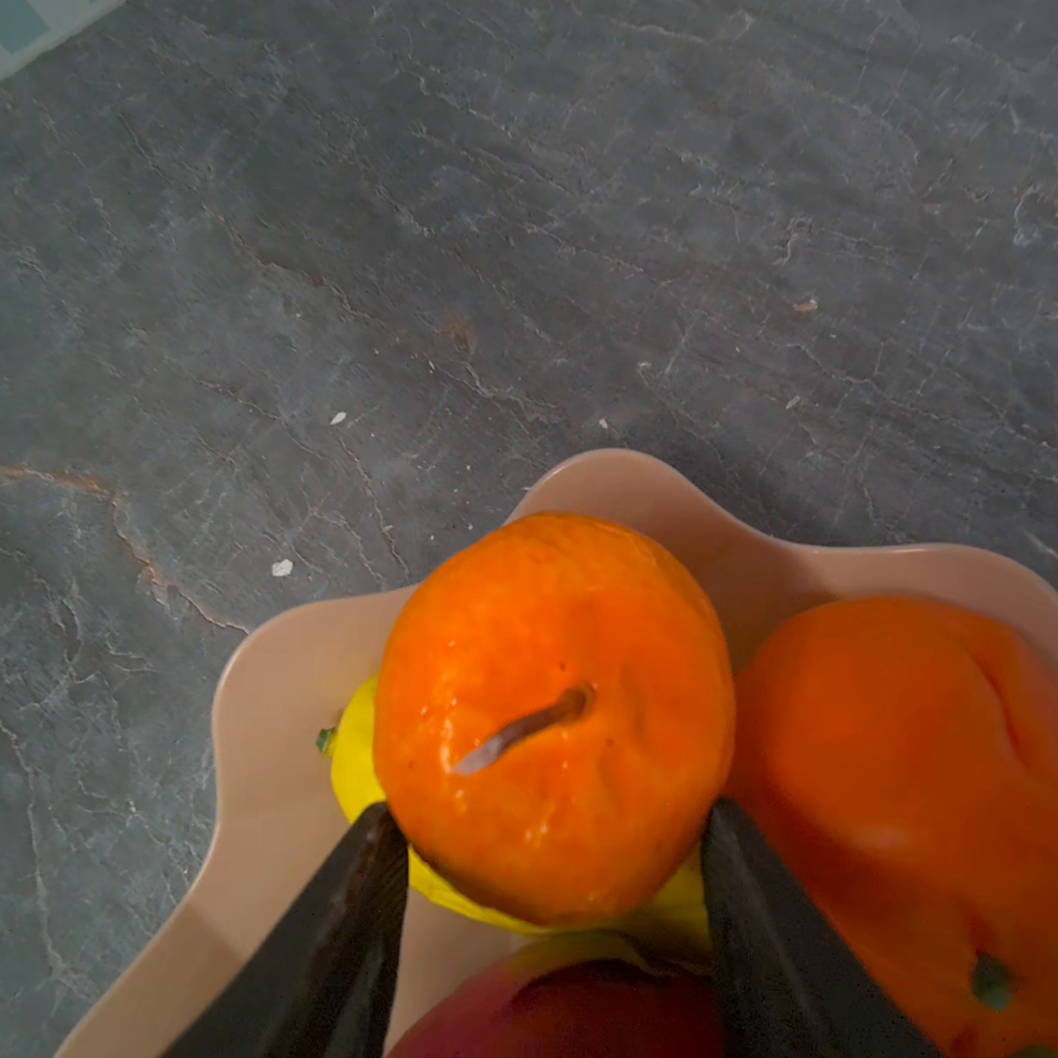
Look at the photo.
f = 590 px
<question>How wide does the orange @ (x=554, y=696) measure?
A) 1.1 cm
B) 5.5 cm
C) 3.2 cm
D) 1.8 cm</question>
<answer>B</answer>
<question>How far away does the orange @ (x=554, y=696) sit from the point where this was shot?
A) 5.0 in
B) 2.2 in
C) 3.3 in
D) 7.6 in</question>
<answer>C</answer>
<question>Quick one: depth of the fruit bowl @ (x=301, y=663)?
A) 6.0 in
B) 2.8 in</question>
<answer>A</answer>
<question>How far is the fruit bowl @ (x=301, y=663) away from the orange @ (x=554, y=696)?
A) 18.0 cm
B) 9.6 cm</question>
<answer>B</answer>
